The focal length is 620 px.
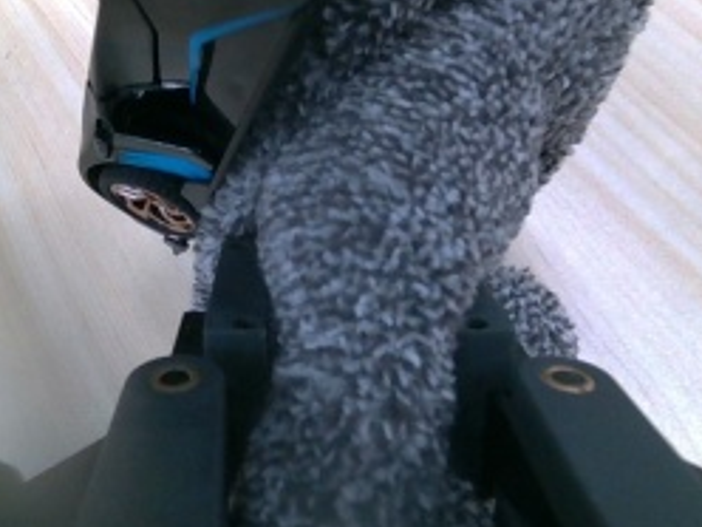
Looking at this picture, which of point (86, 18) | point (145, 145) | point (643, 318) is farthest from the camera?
point (86, 18)

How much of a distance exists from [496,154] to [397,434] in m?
0.038

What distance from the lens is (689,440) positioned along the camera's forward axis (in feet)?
0.490

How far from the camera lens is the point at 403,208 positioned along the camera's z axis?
73 mm

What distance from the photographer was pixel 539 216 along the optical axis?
0.172 metres

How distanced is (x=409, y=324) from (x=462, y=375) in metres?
0.013

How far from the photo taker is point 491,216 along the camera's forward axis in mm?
81

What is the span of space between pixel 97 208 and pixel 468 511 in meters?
0.153

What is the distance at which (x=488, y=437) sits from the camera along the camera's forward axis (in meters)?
0.079

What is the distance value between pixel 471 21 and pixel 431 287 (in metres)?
0.035

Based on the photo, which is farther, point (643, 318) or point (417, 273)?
point (643, 318)

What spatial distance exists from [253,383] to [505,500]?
0.032m

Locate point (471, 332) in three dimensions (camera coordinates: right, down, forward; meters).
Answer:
(0.015, 0.009, 0.079)

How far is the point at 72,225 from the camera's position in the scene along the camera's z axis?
0.186 metres

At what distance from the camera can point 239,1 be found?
0.235 feet

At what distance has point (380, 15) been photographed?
76 mm

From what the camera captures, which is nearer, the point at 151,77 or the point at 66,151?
the point at 151,77

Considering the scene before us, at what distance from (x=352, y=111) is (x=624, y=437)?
47mm

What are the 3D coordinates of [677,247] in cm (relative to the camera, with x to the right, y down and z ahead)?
(8.2, -0.4, 16.6)

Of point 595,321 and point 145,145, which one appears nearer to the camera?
point 145,145

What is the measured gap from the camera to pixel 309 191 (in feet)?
0.247

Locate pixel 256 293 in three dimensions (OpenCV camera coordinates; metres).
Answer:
(-0.012, 0.004, 0.080)

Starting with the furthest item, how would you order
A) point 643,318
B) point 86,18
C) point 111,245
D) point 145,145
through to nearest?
point 86,18, point 111,245, point 643,318, point 145,145
